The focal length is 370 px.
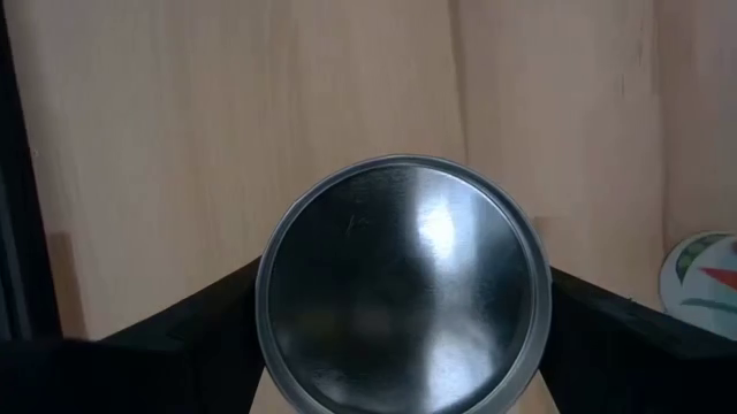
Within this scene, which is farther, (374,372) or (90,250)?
(90,250)

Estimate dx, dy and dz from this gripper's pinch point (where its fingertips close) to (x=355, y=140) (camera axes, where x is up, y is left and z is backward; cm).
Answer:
(5.3, 1.8, -7.0)

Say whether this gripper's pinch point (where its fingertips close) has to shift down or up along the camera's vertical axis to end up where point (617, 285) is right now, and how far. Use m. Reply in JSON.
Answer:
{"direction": "down", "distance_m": 0.026}

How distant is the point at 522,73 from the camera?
0.214 m

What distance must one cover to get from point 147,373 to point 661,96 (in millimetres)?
270

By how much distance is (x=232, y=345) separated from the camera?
7.2 cm

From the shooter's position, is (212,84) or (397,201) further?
(212,84)

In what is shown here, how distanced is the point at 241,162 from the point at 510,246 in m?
0.148

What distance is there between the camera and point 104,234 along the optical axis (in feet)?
0.685

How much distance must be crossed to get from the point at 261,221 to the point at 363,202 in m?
0.123

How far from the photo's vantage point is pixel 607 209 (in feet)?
0.719

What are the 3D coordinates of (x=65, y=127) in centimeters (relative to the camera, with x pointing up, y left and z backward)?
(4.6, 16.9, -20.3)

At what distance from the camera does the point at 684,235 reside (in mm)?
219

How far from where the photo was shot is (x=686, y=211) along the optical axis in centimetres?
21.7

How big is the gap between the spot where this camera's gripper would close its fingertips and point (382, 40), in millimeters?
119

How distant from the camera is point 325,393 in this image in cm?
7.7

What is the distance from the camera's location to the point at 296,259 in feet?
0.265

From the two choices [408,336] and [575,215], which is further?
[575,215]

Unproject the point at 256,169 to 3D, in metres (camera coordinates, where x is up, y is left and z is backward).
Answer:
(0.021, 0.058, -0.187)

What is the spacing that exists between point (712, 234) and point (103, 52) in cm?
35.5

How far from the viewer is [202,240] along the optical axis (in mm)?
198

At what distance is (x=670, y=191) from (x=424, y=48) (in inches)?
6.69

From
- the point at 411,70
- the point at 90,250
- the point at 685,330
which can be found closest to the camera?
the point at 685,330

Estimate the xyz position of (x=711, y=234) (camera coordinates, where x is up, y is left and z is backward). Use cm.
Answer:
(-1.4, -20.1, -21.8)

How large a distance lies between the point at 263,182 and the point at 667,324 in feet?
0.544

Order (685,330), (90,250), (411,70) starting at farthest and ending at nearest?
(90,250), (411,70), (685,330)

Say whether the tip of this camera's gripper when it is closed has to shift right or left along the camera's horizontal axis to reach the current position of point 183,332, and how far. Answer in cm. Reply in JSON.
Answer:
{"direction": "left", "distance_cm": 4.1}
